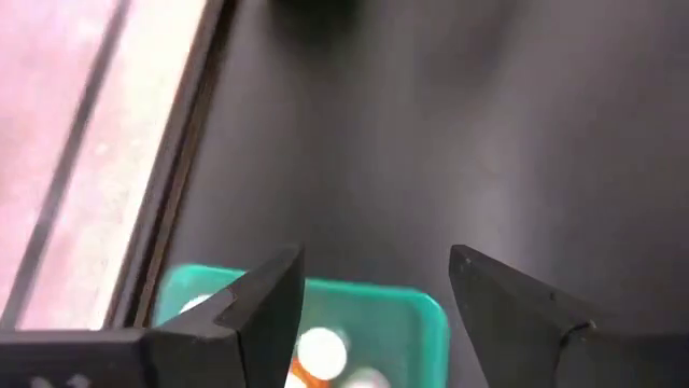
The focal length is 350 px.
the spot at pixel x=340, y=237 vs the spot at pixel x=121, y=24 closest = The spot at pixel x=340, y=237
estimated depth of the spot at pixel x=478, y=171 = 28.2 centimeters
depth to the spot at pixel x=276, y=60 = 33.5 centimeters
